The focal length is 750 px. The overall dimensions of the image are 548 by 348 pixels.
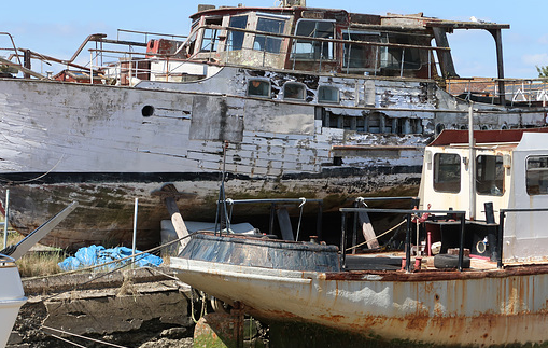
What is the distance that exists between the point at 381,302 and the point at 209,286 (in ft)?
7.28

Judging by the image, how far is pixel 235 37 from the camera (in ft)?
49.1

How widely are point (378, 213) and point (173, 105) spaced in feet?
17.3

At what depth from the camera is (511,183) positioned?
33.8 ft

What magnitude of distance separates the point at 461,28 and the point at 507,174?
6673 millimetres

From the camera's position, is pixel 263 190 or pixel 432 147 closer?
pixel 432 147

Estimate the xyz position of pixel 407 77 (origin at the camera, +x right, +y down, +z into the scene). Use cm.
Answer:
(282, -205, 1591)

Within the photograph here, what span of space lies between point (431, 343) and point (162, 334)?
406 centimetres

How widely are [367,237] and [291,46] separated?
3990 millimetres

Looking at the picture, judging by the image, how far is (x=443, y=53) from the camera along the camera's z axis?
53.4 ft

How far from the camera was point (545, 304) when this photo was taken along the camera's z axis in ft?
33.7

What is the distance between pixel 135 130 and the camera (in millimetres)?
13396

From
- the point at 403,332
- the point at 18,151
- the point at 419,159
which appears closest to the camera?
the point at 403,332

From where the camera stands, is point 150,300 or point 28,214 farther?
point 28,214

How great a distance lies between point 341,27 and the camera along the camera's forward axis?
1519 centimetres

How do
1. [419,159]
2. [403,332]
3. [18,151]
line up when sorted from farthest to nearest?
1. [419,159]
2. [18,151]
3. [403,332]

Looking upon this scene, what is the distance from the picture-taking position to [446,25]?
52.3 ft

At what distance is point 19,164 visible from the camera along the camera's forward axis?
42.8 feet

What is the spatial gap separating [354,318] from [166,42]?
9.00m

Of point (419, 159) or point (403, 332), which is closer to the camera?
point (403, 332)

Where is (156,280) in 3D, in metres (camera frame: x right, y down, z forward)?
(-1.86, 1.69, 11.84)

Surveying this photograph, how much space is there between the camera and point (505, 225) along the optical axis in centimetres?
1034

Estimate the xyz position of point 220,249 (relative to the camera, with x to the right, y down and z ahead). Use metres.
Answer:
(-0.68, 0.95, 9.42)
